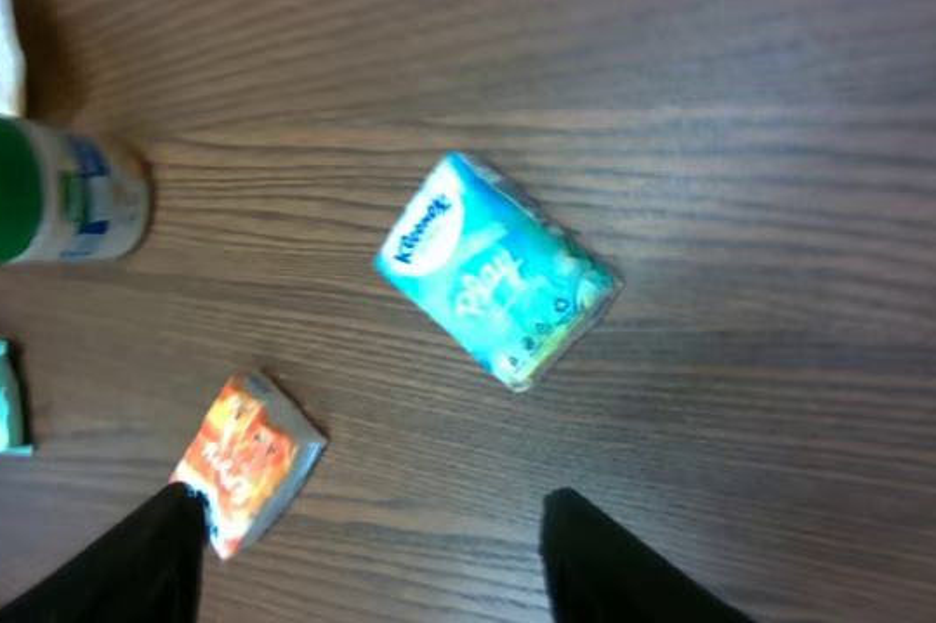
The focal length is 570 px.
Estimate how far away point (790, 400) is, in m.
0.181
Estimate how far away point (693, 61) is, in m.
0.184
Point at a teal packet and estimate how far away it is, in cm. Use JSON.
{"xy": [485, 264], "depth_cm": 19.0}
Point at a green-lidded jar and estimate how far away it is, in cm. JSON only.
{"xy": [26, 191], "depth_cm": 23.7}
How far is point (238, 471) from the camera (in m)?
0.250
